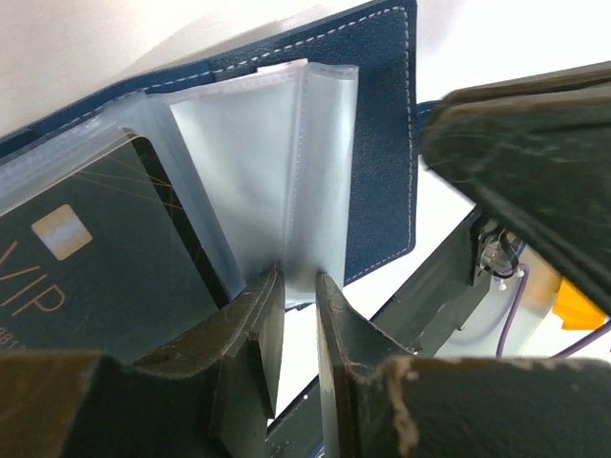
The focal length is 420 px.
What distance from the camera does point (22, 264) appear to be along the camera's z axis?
0.09m

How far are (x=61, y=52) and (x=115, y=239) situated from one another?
0.143 ft

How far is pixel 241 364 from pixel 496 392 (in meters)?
0.06

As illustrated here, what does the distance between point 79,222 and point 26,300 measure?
0.070 ft

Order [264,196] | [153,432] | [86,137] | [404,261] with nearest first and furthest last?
[153,432]
[86,137]
[264,196]
[404,261]

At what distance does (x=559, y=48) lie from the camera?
11.47 inches

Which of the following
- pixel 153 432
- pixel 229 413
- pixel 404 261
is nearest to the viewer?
pixel 153 432

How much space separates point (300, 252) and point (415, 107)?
63 mm

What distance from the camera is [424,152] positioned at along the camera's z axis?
0.08 meters

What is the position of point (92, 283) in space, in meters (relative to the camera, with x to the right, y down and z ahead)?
(-0.054, 0.014, 0.104)

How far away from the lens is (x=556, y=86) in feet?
0.27

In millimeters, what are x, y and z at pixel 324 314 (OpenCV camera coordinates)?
(5, 21, 101)

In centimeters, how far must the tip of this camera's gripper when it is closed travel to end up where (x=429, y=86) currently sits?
11.2

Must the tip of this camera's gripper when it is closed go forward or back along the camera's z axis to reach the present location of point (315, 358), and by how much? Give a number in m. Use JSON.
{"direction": "forward", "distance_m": 0.068}

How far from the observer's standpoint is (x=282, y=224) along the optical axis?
0.450 feet

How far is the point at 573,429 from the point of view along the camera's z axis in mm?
29

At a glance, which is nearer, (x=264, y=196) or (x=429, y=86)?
(x=264, y=196)

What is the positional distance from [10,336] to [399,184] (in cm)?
12.5

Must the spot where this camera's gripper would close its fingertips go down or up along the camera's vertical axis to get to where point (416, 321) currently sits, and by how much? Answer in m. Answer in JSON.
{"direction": "down", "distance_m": 0.049}

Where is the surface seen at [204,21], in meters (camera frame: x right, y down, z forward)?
(-0.026, -0.053, 0.106)

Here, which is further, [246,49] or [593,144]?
[246,49]

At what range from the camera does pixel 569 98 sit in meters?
0.07

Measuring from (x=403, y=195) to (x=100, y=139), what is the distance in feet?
0.34

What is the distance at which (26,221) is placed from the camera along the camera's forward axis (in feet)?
0.30

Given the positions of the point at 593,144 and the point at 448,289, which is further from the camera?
the point at 448,289

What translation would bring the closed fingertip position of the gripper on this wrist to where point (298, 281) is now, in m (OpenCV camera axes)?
(0.000, 0.001, 0.001)

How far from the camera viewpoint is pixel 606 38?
1.198 ft
